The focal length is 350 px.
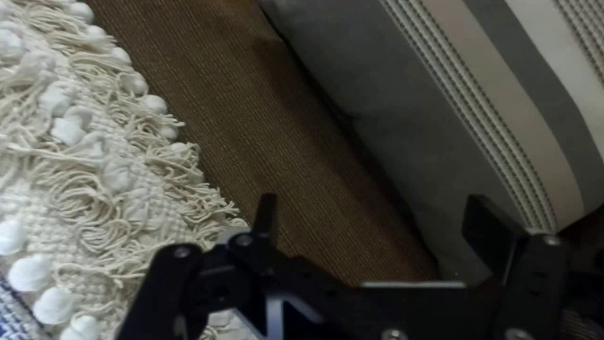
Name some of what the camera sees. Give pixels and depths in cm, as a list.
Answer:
- blue pillow (11, 318): 16.3 cm

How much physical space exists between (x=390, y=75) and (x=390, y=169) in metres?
0.09

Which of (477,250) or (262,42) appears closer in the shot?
(477,250)

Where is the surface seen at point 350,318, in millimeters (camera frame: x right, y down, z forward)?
(10, 31, 73)

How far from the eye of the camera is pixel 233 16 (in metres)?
0.35

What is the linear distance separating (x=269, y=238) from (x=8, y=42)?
188 millimetres

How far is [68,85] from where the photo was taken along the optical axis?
0.20 m

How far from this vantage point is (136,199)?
190mm

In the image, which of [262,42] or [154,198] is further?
[262,42]

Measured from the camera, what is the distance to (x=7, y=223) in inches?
6.50

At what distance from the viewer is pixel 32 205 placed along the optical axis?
172 mm

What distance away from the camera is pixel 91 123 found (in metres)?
0.19

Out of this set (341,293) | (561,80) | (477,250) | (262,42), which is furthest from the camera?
(262,42)

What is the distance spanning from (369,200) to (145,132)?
8.89 inches

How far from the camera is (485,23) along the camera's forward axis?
10.61 inches

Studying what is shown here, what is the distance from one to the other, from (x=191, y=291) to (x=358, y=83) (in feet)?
0.84

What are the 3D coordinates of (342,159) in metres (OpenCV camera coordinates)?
(0.040, -0.013, 0.361)

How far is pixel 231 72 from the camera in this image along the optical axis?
1.111 ft
